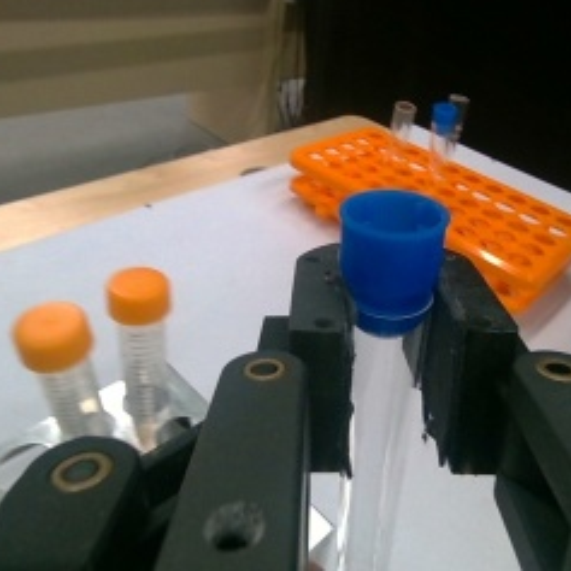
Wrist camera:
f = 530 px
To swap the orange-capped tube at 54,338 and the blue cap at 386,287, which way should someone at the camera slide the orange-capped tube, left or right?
Right
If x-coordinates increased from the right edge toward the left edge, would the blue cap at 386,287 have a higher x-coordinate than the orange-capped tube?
No
